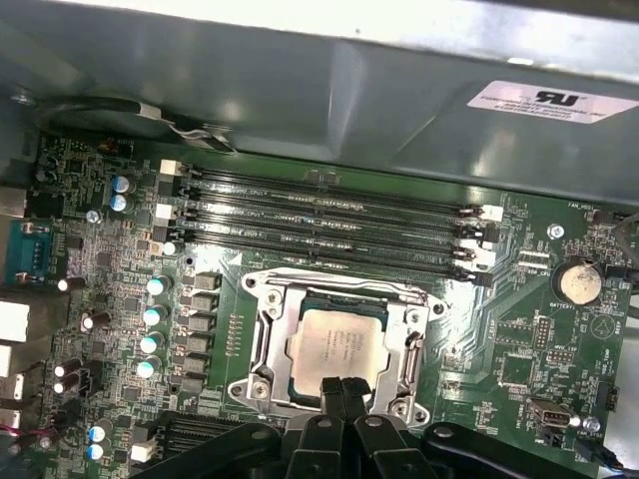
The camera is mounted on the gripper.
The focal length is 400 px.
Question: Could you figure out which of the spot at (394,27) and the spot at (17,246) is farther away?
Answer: the spot at (17,246)

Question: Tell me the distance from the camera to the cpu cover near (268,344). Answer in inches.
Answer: 7.6 inches

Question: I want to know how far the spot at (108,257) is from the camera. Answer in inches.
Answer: 7.7 inches

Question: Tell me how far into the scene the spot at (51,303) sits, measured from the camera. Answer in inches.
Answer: 7.3 inches

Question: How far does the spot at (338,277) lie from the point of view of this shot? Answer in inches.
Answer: 7.7 inches

